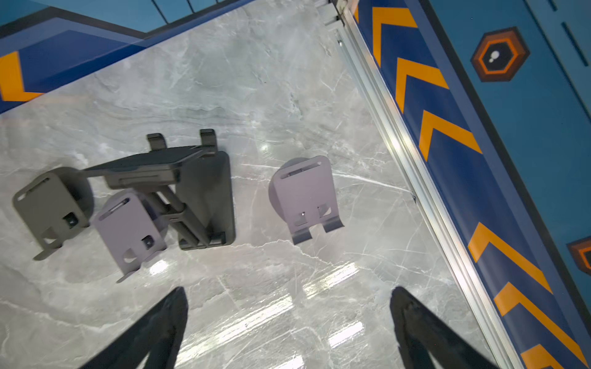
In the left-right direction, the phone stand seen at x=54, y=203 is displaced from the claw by 29 centimeters to the left.
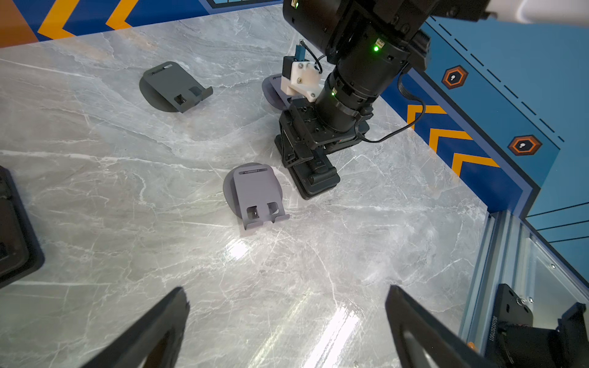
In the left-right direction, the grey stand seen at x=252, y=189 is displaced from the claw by 5 centimeters to the left.
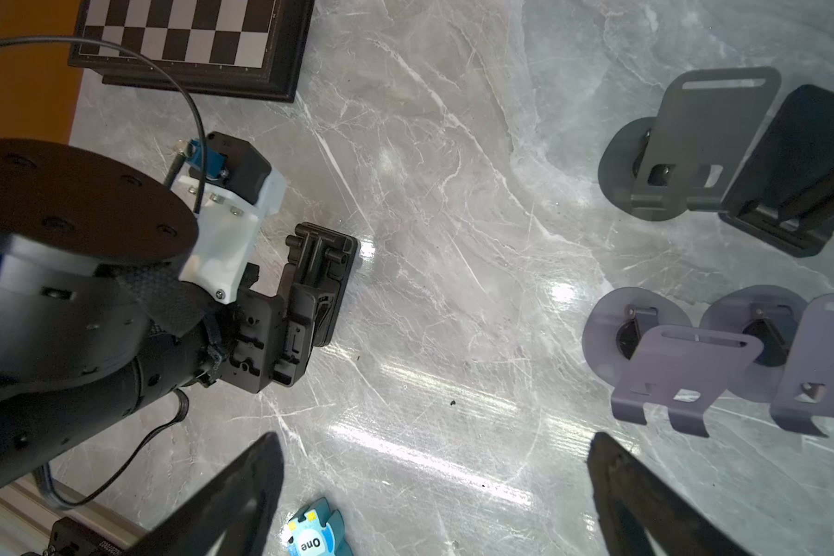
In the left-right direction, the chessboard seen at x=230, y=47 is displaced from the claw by 23 centimeters to the left.
